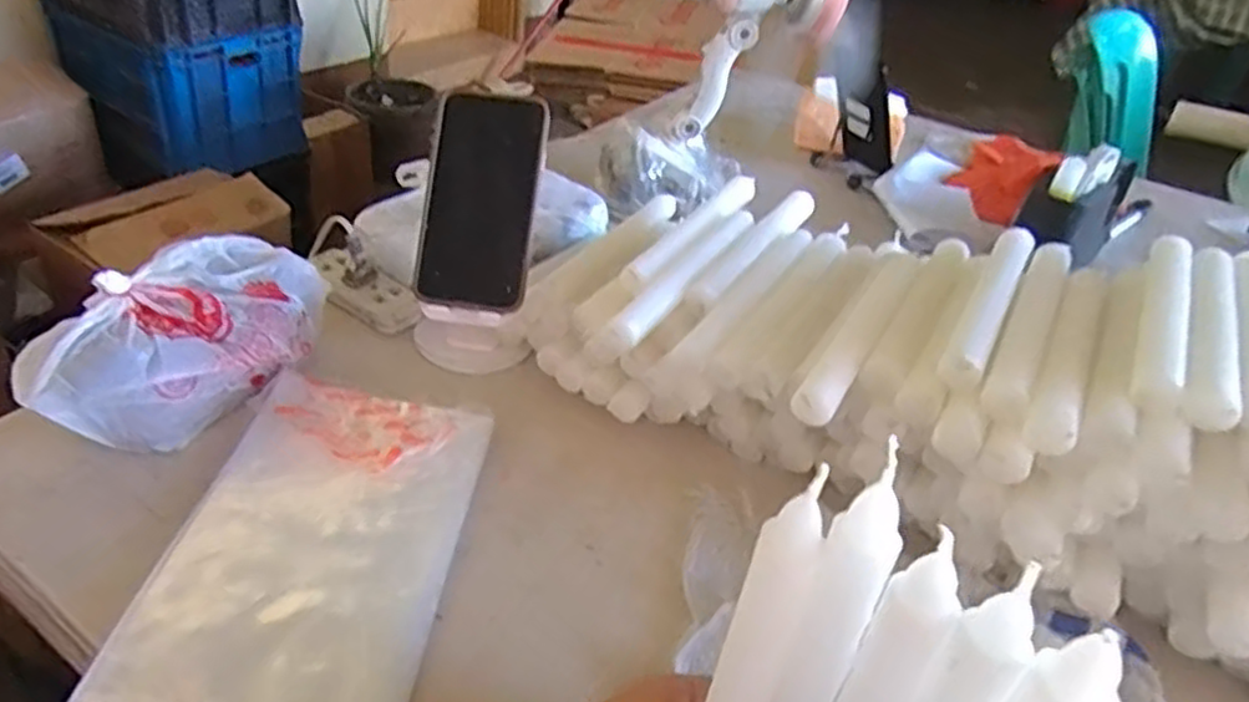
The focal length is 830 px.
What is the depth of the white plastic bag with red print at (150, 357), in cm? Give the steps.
Edges: (52, 422), (289, 249)
Actual span across the view: about 20.1 cm
Span in pixels = sqrt((289 - 52)^2 + (422 - 249)^2) = 293 px
Depth = focal length * actual span / span in pixels = 830 * 20.1 / 293 = 56.9 cm
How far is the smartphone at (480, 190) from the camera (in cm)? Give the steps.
Edges: (497, 94), (464, 308)
Actual span across the view: about 15.8 cm
Span in pixels = sqrt((497 - 464)^2 + (308 - 94)^2) = 217 px
Depth = focal length * actual span / span in pixels = 830 * 15.8 / 217 = 60.4 cm
